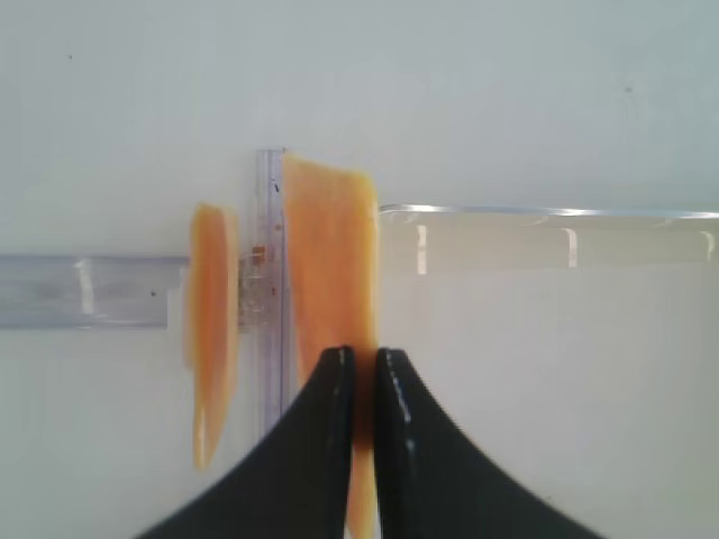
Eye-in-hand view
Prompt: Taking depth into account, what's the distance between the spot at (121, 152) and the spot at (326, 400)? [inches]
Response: 8.0 in.

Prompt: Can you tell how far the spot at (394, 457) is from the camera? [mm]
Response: 79 mm.

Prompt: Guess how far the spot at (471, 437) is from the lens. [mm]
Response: 295 mm.

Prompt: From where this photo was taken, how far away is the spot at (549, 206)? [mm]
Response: 280 mm.

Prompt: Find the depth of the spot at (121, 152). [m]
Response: 0.253 m.

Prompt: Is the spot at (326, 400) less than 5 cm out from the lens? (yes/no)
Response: No.

